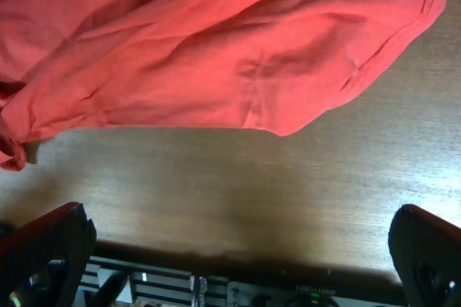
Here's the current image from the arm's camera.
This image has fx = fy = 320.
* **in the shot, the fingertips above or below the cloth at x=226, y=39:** below
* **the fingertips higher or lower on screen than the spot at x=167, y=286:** higher
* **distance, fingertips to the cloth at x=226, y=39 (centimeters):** 22
